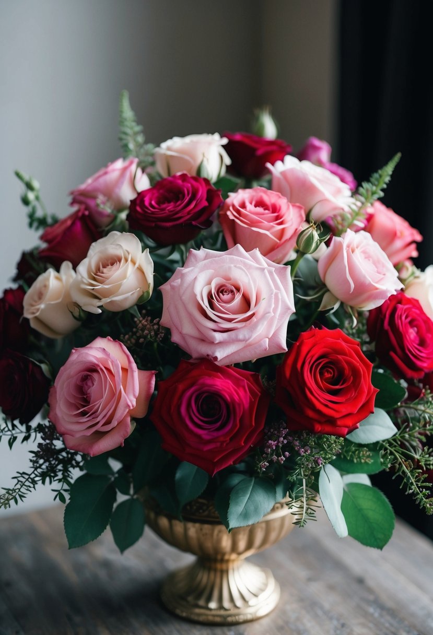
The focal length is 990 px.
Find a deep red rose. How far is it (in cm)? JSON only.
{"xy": [210, 414], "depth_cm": 87.0}
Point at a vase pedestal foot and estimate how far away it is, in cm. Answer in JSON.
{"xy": [221, 591], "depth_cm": 105.9}
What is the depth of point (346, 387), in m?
0.867
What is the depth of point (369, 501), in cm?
97.2
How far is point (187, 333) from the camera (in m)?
0.855
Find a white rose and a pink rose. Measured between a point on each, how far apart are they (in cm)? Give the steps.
White rose: pixel (113, 274), depth: about 89.9 cm
Pink rose: pixel (229, 305), depth: about 84.7 cm
Offset across the image: about 10.9 cm
Depth offset = 89.9 - 84.7 = 5.2 cm
Total distance = sqrt(offset across the image^2 + depth offset^2) = sqrt(10.9^2 + 5.2^2) = 12.1 cm
